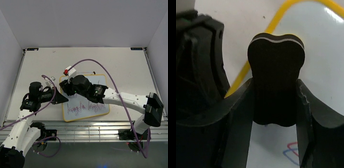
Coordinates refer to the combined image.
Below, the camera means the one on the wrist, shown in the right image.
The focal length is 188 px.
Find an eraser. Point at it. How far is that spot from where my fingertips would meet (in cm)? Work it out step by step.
Where the fingertips would meet: at (275, 84), depth ≈ 14.9 cm
Eraser: at (274, 65), depth ≈ 13.1 cm
Ahead = object depth - fingertip depth = 13.1 - 14.9 = -1.8 cm
Right of the fingertips ≈ 0.0 cm
Down from the fingertips ≈ -1.5 cm
Distance = √(ahead² + right² + down²) = √((-1.8)² + 0.0² + (-1.5)²) = 2.3 cm
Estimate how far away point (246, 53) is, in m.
0.395
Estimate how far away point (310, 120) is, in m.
0.075
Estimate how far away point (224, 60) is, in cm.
39.8
